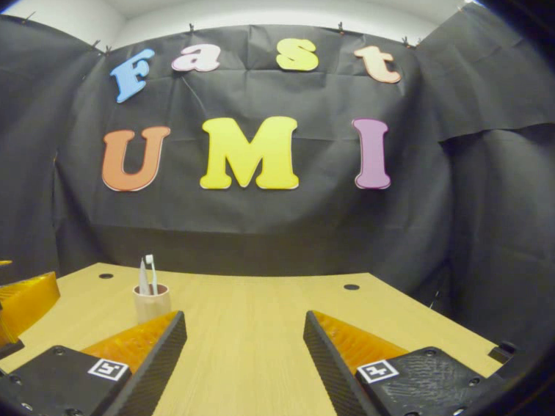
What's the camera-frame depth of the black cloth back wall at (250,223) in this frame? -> about 0.768 m
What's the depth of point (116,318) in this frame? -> about 0.362 m
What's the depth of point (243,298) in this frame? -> about 0.579 m
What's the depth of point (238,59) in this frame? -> about 0.816 m
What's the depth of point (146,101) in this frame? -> about 0.755 m
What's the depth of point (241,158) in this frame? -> about 0.782 m
